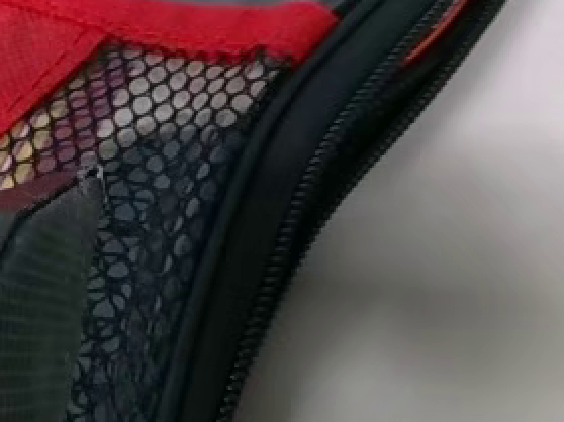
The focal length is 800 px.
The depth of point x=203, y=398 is 130 mm.
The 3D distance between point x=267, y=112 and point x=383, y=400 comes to 56 mm.
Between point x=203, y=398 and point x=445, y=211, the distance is 62 mm.
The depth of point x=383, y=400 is 147 mm.
